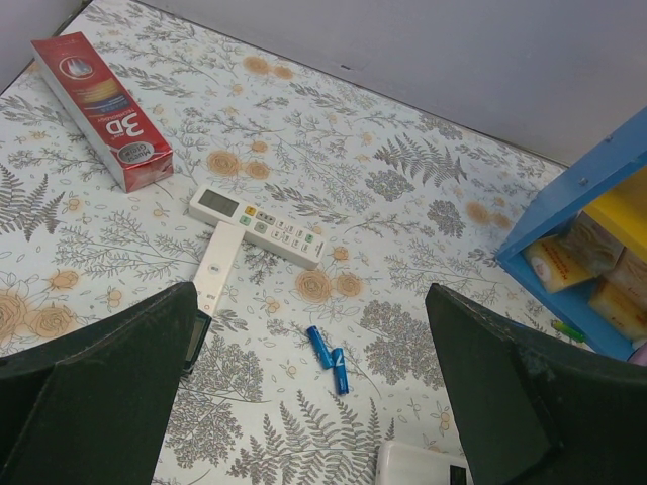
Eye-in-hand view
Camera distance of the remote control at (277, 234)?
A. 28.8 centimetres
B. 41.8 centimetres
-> B.
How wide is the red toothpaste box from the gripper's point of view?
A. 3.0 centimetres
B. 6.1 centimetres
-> B.
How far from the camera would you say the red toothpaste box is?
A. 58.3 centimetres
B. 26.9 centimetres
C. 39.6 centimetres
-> C.
